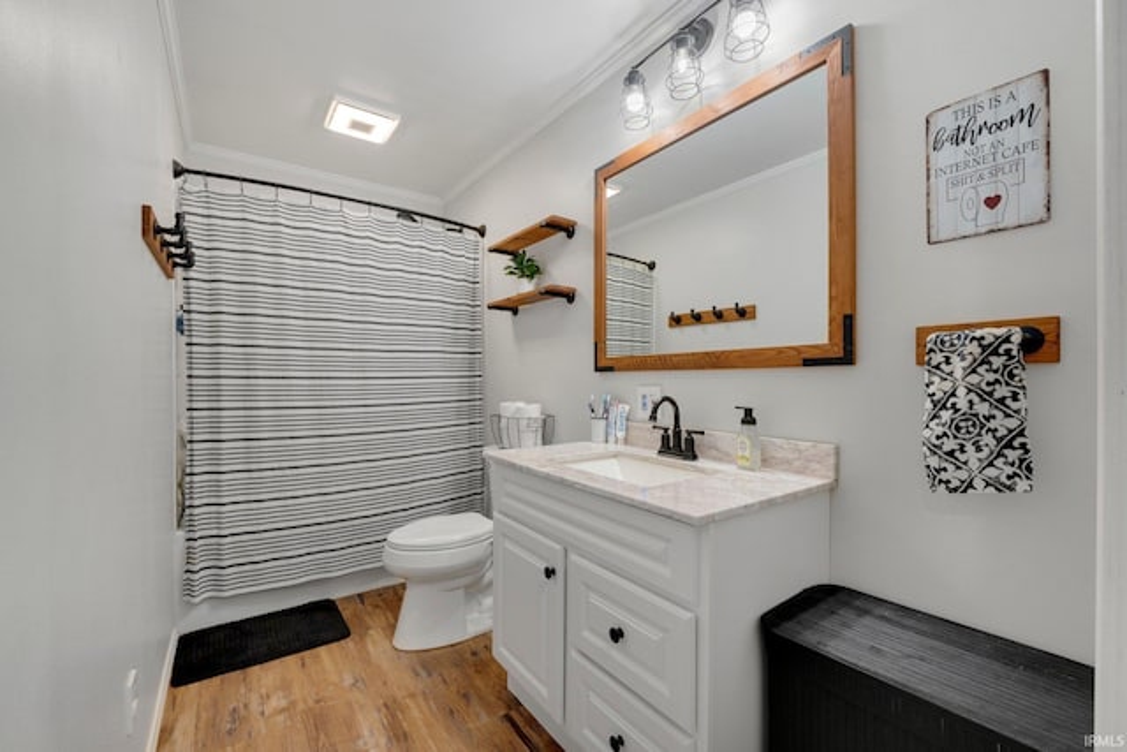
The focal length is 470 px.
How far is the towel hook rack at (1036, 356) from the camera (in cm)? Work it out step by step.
Opposite edges: (914, 340), (1061, 339)
True size ≈ 29.2 cm
Apparent size = sqrt((1061 - 914)^2 + (340 - 339)^2) = 147 px
Distance from the camera = focal length * true size / apparent size = 470 * 29.2 / 147 = 93.4 cm
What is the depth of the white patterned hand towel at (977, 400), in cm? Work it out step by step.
Opposite edges: (977, 328), (977, 493)
True size ≈ 32.9 cm
Apparent size = 493 - 328 = 165 px
Distance from the camera = focal length * true size / apparent size = 470 * 32.9 / 165 = 93.7 cm
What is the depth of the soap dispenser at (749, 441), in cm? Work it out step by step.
Opposite edges: (748, 406), (748, 469)
True size ≈ 18.3 cm
Apparent size = 469 - 406 = 63 px
Distance from the camera = focal length * true size / apparent size = 470 * 18.3 / 63 = 136.5 cm
